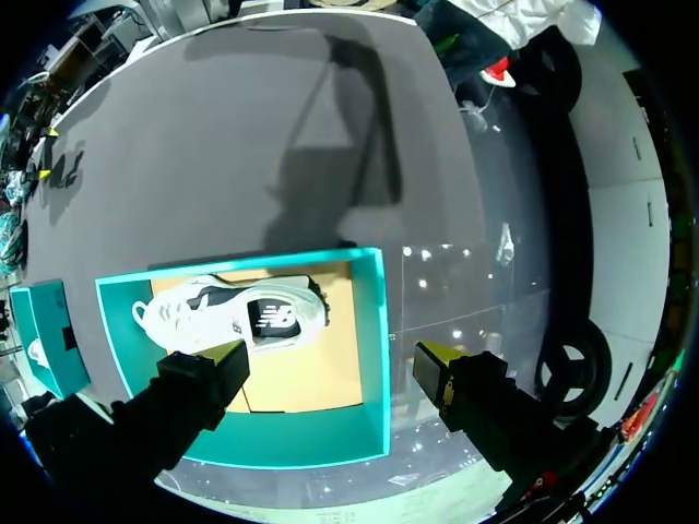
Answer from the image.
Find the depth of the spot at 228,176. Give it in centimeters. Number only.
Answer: 32.5
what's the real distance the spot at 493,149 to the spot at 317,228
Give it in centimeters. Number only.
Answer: 158.8
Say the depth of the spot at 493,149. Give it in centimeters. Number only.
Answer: 122.6
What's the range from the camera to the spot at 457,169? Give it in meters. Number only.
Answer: 0.383
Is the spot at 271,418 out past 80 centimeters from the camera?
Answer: no
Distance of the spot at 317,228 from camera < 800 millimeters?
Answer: yes
